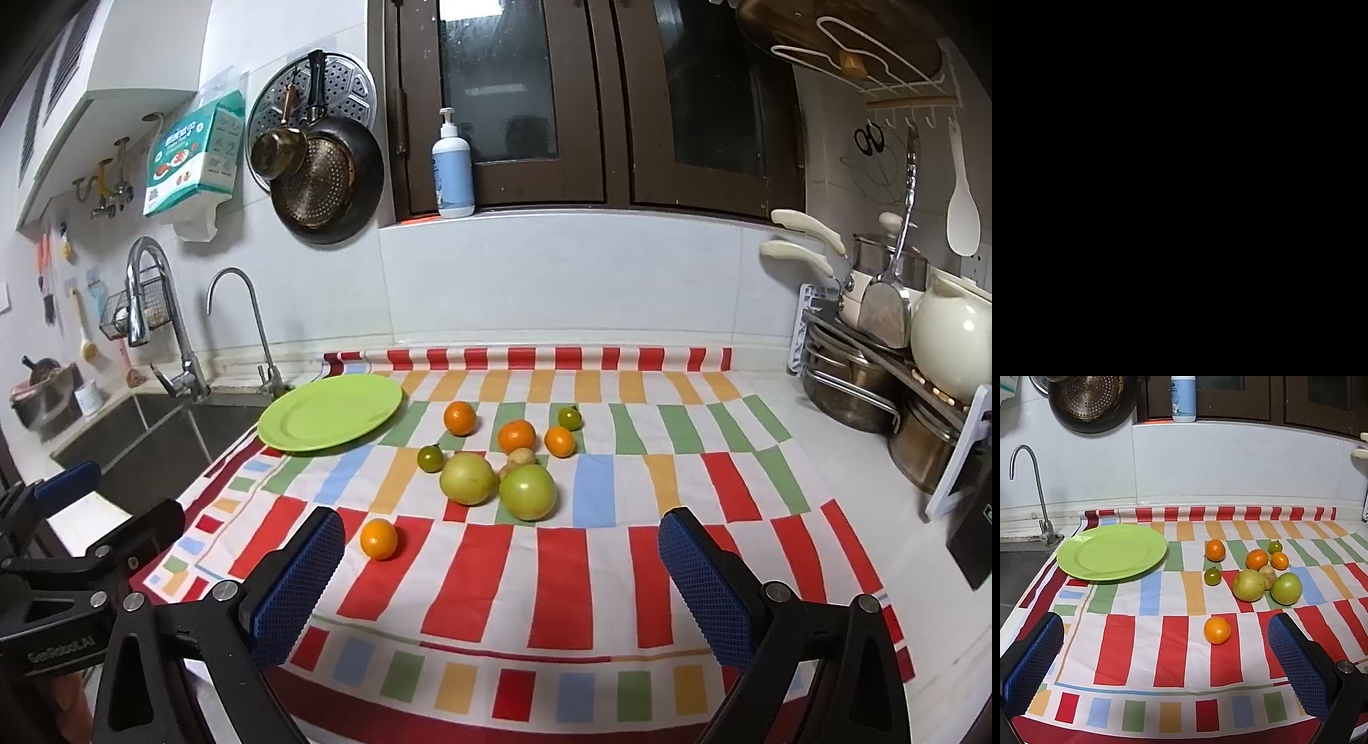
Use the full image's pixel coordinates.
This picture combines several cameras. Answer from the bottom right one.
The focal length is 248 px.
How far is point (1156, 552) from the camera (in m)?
0.472
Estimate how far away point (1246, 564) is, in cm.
43.0
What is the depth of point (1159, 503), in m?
0.637
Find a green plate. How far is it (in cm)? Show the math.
Pixel: (1111, 553)
Edges: (1056, 557), (1167, 547)
Apparent span = √((1167 − 1056)² + (557 − 547)²) = 111 px
Physical span ≈ 22.1 cm
Depth = focal length × physical span ÷ apparent span = 248 × 22.1 ÷ 111 = 49.4 cm
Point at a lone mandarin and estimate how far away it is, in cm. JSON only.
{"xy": [1216, 629], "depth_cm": 28.4}
